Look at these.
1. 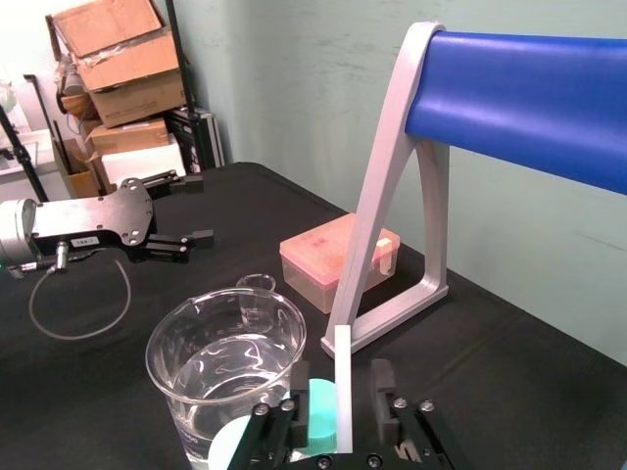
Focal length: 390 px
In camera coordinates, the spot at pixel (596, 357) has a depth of 0.354 meters.
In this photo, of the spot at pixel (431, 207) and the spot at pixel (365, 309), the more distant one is the spot at pixel (365, 309).
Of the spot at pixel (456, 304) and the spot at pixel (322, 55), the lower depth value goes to the spot at pixel (456, 304).
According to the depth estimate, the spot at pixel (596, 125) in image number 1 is 0.193 meters from the camera.
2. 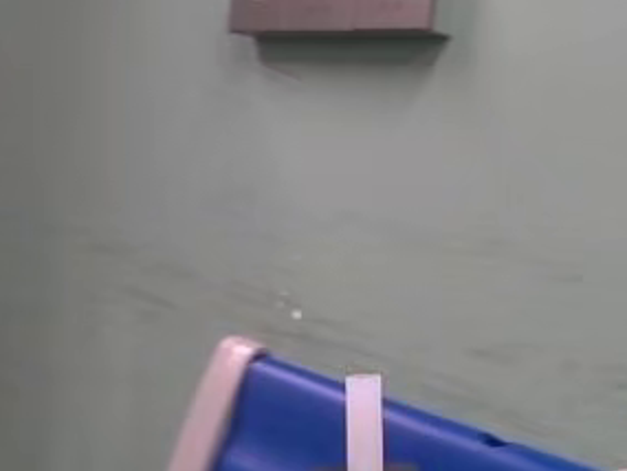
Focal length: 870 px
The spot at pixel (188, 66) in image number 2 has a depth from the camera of 1.019 meters.
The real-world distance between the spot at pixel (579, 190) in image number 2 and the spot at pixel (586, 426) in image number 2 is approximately 0.190 meters.
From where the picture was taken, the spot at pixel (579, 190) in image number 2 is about 0.707 meters away.
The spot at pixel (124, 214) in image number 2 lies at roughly 1.099 meters from the camera.
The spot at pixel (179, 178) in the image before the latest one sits 0.398 meters from the camera.
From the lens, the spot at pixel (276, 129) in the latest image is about 0.928 meters away.
